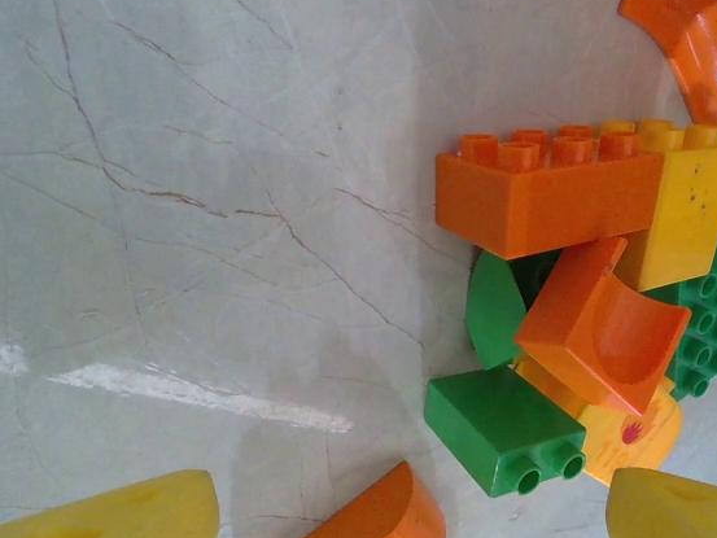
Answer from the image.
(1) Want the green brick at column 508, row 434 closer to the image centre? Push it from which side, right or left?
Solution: right
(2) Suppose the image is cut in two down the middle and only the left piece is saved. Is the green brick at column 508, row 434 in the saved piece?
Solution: no
